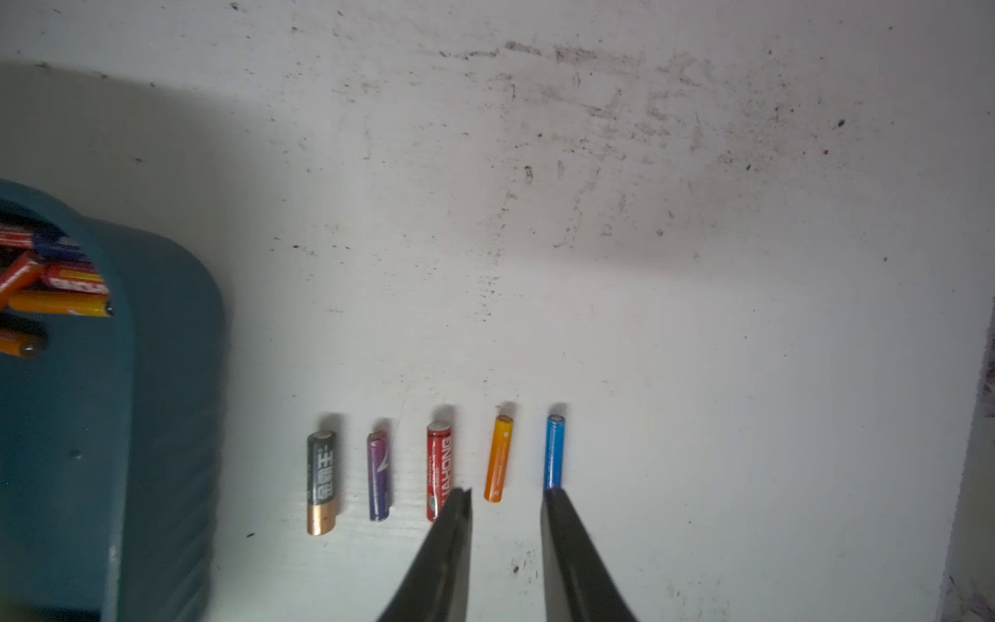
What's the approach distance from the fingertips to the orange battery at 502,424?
82mm

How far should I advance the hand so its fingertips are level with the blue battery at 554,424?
85mm

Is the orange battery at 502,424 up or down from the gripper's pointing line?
down

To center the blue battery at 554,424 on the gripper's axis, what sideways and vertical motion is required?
30mm to the right; 52mm down

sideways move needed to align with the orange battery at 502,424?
1mm to the right

